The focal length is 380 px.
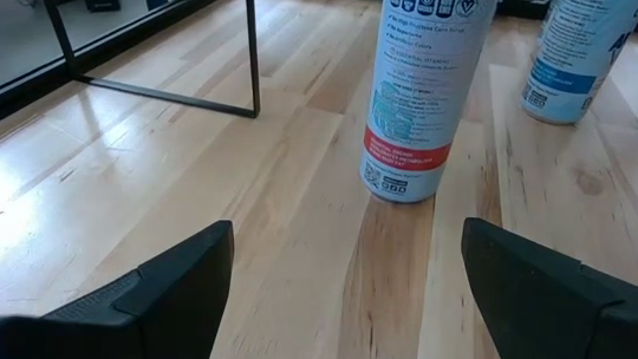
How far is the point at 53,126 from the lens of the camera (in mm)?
317

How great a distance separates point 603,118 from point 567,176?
11.7 centimetres

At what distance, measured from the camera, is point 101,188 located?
0.866 feet

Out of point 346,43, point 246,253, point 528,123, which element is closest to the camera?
point 246,253

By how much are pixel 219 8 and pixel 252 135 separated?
335 mm

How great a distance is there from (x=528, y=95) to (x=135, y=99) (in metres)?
0.37

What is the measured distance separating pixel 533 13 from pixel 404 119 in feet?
1.61

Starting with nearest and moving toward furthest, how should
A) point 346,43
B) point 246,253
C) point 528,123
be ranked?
1. point 246,253
2. point 528,123
3. point 346,43

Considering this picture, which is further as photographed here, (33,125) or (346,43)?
(346,43)

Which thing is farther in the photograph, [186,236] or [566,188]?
[566,188]

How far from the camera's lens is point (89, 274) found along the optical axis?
0.693ft

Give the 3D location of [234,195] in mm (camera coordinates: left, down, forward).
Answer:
(59, 11, 264)

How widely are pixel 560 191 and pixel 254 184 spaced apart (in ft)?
0.73

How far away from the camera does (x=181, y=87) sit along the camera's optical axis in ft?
1.23

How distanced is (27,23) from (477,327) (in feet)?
11.63

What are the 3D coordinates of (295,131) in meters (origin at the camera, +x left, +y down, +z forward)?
(0.020, -0.041, 0.326)

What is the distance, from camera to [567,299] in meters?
0.07

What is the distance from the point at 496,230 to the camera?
0.10 m

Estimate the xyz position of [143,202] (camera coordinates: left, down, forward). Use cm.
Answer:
(11.8, 1.5, 25.5)

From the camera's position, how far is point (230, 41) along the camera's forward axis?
46.6 centimetres

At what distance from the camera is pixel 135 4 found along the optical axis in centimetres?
312.6

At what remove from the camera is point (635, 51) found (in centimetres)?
48.6

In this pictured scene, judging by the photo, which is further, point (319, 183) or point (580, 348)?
point (319, 183)
